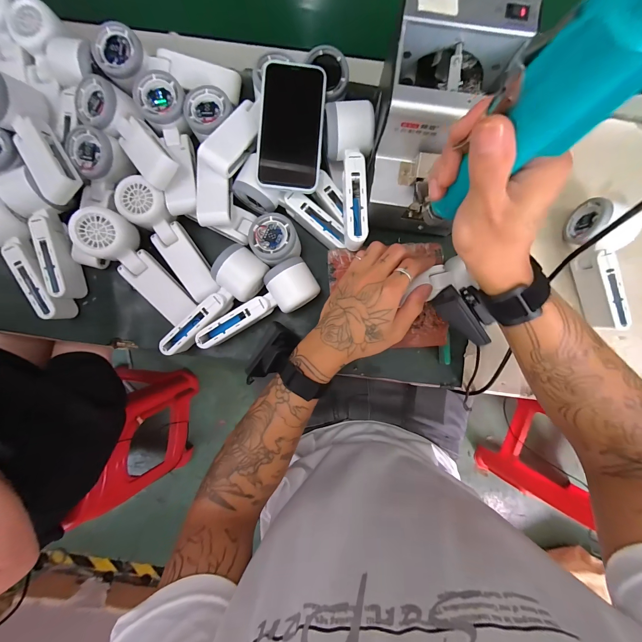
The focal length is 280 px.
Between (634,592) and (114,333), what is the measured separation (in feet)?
1.858

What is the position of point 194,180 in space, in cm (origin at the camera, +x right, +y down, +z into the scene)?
(-15.9, -17.7, 35.7)

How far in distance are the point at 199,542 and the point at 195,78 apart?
0.534m

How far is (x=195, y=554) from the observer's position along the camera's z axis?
0.886 feet

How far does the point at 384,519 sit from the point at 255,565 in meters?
0.132

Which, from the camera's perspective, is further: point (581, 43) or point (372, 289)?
point (372, 289)

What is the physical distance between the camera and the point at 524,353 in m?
0.275

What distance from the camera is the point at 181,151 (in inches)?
13.92

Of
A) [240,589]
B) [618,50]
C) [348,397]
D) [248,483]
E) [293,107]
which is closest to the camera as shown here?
[618,50]

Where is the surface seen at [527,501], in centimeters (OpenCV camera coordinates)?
(80.5, 70.1, 110.0)

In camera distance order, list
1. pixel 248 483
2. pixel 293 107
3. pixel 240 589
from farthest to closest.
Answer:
pixel 293 107 → pixel 248 483 → pixel 240 589

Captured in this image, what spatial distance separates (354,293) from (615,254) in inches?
13.16

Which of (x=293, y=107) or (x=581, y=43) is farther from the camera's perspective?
(x=293, y=107)

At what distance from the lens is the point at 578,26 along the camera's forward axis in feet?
0.384

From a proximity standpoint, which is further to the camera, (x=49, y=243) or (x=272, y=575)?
(x=49, y=243)

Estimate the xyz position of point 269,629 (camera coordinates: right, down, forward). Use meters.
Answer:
(-0.037, 0.221, 0.203)

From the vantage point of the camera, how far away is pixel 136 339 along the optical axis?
37.3 cm

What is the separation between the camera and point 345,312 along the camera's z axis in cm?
30.6

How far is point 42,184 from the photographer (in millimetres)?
327

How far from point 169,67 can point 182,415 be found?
0.907m

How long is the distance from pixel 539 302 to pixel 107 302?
507 millimetres

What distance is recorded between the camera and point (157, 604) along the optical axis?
0.241 m

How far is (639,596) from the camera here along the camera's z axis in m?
0.196
